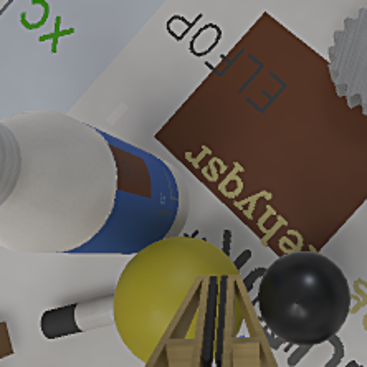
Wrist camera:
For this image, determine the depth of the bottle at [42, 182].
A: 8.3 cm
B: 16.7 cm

B

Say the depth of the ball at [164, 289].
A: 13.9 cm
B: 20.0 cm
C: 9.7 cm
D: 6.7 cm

B

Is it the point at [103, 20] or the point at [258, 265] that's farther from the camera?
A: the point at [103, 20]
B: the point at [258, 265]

A

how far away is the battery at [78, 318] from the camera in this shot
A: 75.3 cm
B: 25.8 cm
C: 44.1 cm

B

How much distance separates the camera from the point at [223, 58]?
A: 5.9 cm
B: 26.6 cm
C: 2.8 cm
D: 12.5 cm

B

